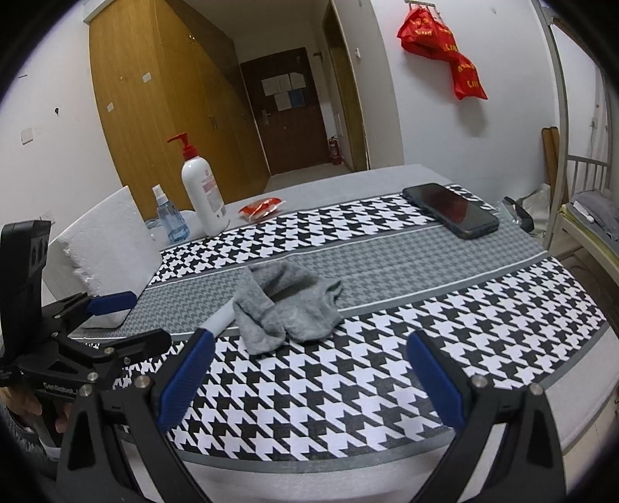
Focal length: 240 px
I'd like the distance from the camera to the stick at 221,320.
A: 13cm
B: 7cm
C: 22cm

C: 22cm

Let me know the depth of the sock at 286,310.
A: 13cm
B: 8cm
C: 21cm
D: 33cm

C: 21cm

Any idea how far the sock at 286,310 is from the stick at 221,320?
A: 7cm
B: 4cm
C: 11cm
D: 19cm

A: 7cm

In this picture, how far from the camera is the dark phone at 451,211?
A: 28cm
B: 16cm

A: 28cm

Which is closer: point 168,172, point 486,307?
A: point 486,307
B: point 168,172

A: point 486,307

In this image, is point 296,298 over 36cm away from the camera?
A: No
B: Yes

A: No

